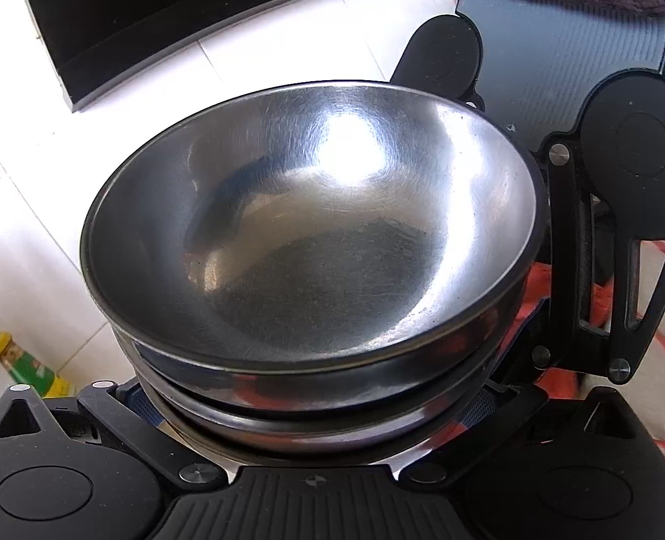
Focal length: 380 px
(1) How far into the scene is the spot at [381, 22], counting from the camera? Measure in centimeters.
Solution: 73 centimeters.
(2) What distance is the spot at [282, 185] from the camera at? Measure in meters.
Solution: 0.14 meters.
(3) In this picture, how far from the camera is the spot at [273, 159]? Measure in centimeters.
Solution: 14 centimeters.
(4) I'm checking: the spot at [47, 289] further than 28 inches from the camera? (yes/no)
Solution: No.
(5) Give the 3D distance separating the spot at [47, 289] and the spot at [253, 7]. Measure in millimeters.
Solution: 548 millimeters.
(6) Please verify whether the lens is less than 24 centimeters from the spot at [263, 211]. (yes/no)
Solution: Yes.
